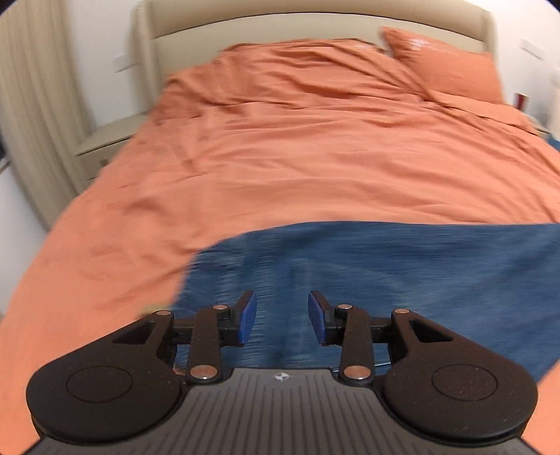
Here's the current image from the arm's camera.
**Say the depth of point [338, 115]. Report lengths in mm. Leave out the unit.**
634

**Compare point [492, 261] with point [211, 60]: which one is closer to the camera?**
point [492, 261]

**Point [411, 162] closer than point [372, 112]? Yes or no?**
Yes.

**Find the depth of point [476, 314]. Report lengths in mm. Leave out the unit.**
237

